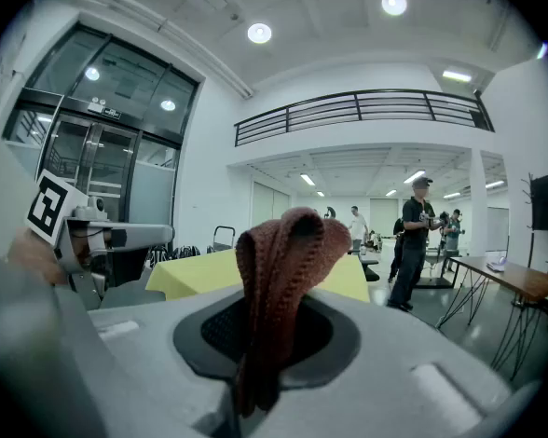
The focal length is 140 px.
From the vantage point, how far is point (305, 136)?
250.4cm

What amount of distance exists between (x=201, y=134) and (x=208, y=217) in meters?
1.99

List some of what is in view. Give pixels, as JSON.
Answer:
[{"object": "hall", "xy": [418, 244]}, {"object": "reddish-brown knitted cloth", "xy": [282, 280]}]

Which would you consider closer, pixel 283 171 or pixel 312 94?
pixel 312 94

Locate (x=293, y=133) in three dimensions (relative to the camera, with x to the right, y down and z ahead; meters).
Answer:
(0.402, -1.757, 2.614)

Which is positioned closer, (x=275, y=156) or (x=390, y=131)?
(x=390, y=131)

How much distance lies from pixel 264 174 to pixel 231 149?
5.516 feet

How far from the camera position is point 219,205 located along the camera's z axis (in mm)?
3469

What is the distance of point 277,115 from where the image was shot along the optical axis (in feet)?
9.77

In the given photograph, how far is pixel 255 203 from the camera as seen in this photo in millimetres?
4995

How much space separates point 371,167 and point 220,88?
188.20 inches

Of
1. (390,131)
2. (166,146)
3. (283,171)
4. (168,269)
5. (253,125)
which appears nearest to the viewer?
(168,269)

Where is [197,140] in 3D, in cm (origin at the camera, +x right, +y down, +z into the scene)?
(-174.1, -177.5, 268.1)

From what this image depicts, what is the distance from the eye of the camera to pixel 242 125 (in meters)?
3.48

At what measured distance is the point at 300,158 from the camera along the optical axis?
3426 millimetres

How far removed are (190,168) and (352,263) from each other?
3.27m

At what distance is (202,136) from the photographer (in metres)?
2.78

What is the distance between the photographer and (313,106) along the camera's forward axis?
8.260 feet
